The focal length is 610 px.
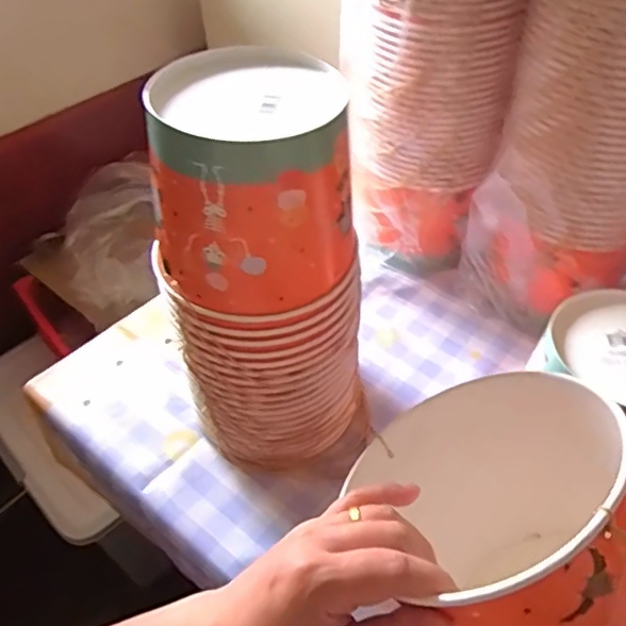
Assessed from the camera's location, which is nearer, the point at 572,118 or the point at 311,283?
the point at 311,283

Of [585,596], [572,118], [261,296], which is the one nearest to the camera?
[585,596]

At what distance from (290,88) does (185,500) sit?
1.197 ft

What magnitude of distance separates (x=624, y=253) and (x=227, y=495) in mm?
438

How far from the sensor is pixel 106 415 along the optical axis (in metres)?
0.627

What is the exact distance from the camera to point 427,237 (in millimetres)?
710

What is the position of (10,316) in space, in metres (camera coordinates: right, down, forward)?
(-0.573, 0.007, 1.150)

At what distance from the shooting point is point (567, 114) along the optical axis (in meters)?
0.513

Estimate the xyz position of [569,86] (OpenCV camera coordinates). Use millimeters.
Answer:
(209, -185, 496)

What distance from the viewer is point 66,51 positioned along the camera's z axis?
1090 mm

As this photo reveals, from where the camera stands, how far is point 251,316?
44.7cm

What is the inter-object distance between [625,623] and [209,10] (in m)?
1.200

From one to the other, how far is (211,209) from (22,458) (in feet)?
2.688

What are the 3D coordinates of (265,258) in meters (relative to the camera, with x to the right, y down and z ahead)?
(-0.032, -0.037, 0.411)

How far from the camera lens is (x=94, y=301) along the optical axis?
98.3 cm

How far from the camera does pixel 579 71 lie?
48.2 centimetres

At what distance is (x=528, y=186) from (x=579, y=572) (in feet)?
1.255

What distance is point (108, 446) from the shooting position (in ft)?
1.952

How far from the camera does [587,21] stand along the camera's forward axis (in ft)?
1.524

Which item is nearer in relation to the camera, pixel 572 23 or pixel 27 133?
pixel 572 23

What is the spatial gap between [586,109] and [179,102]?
1.074 ft

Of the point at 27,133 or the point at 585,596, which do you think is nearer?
the point at 585,596

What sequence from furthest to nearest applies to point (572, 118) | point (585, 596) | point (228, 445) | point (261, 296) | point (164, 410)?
1. point (164, 410)
2. point (228, 445)
3. point (572, 118)
4. point (261, 296)
5. point (585, 596)
